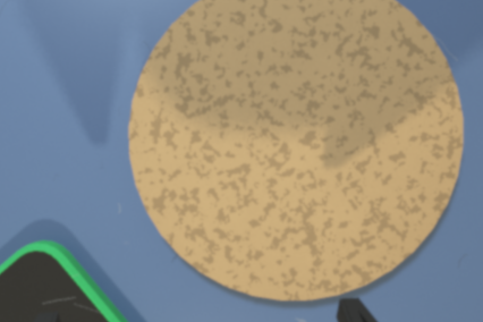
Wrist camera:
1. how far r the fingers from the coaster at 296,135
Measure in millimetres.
63 mm.
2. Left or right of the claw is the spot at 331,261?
Right.
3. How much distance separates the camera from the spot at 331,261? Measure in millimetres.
142 mm.
